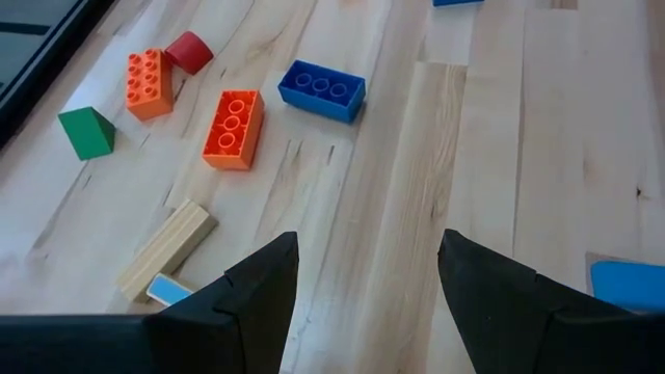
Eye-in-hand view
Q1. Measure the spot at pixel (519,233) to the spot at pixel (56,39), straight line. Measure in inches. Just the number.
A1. 18.3

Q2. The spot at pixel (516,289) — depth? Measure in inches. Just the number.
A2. 2.6

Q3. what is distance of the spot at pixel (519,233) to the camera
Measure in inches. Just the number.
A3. 8.8

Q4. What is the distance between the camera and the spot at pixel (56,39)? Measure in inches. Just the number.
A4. 13.5

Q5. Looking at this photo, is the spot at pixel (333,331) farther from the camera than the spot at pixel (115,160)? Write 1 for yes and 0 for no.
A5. 0

